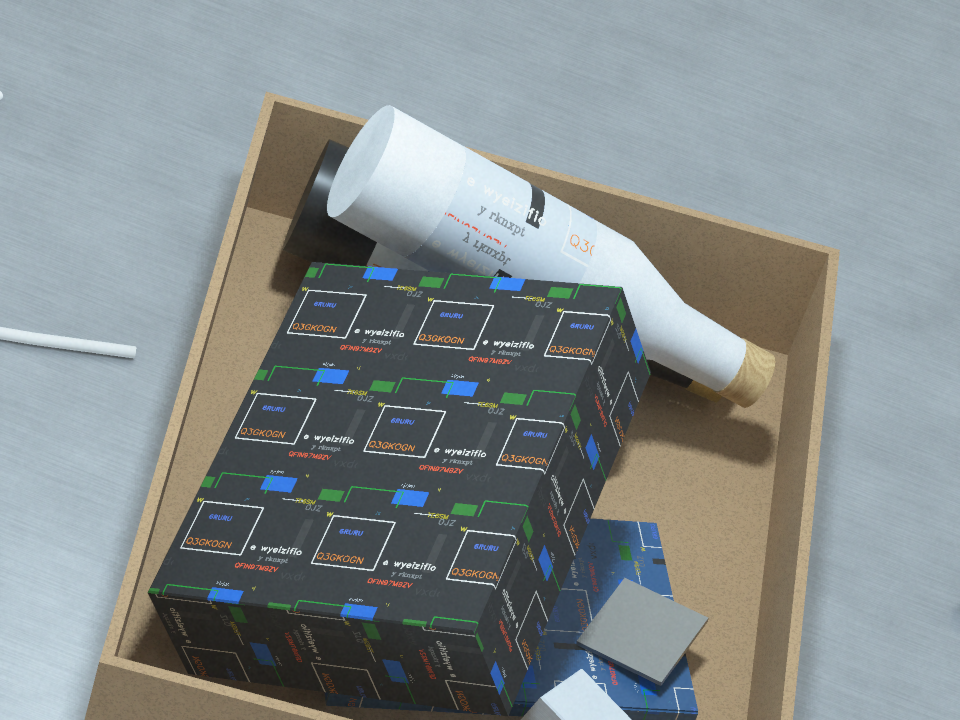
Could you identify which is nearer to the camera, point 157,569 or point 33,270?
point 157,569

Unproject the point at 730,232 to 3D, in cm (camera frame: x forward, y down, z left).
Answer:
(190.6, -6.4, -12.6)

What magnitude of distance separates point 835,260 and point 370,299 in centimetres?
27.8

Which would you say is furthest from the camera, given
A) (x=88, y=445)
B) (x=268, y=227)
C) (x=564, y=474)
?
(x=268, y=227)

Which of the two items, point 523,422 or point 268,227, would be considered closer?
point 523,422

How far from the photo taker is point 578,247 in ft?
5.898

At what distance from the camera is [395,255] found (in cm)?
185.9

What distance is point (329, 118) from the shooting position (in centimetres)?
189.3

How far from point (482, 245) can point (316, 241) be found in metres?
0.113

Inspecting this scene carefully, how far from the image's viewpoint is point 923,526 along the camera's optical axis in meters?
1.890

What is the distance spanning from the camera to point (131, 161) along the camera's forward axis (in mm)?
1947

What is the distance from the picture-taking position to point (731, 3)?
2.169 metres

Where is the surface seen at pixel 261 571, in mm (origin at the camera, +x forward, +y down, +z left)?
(1649, 92, 95)

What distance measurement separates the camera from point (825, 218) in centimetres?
204.8

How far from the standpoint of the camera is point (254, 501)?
1.679 metres

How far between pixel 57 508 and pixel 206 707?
19.0cm

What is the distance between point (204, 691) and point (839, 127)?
658mm
